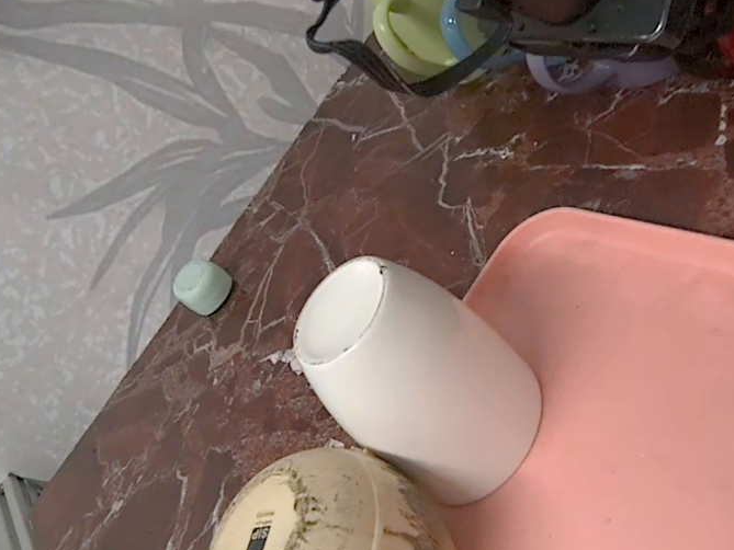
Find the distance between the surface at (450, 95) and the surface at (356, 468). ~36 cm
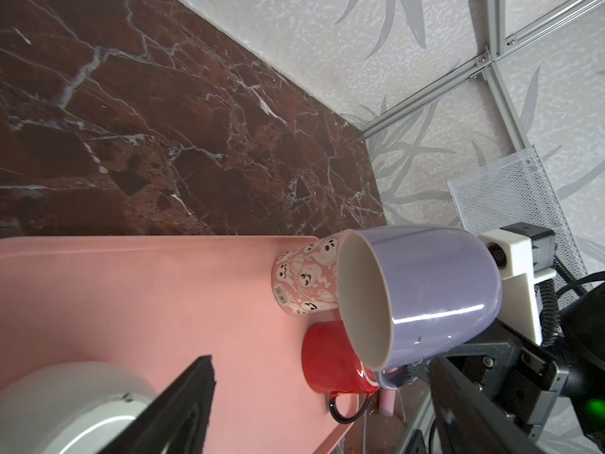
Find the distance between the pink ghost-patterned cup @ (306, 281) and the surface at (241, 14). ~43 cm
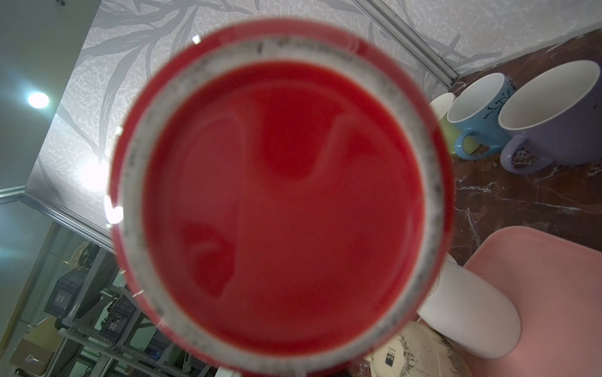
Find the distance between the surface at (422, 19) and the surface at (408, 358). ~71 cm
